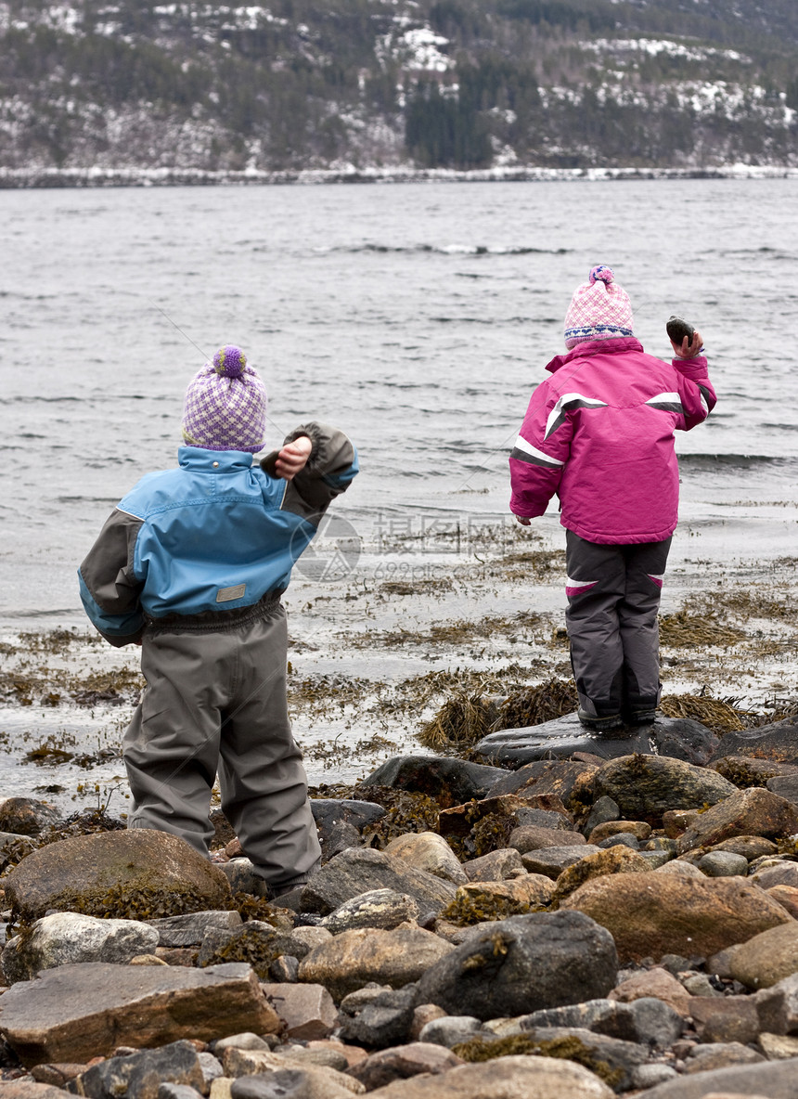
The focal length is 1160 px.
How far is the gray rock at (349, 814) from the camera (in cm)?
499.2
